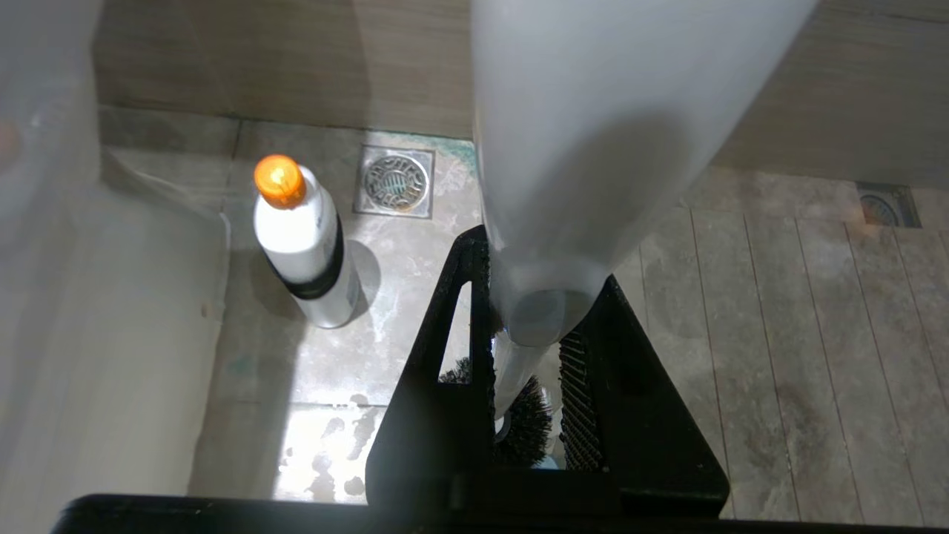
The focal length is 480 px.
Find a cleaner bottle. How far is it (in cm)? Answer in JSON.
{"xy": [298, 227], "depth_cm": 34.9}
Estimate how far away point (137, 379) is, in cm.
38.2
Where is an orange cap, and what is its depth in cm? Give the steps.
Pixel: (278, 179)
Edge pixels: (268, 155), (291, 207)
Span in the image = sqrt((291 - 268)**2 + (207 - 155)**2) = 57 px
True span ~ 3.7 cm
Depth = focal length * true span / span in the image = 480 * 3.7 / 57 = 31.2 cm
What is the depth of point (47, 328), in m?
0.248
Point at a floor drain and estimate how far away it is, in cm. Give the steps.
Pixel: (394, 182)
Edge pixels: (357, 178), (430, 184)
Span in the image = sqrt((430 - 357)**2 + (184 - 178)**2) = 73 px
True span ~ 9.8 cm
Depth = focal length * true span / span in the image = 480 * 9.8 / 73 = 64.4 cm
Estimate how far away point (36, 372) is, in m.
0.247
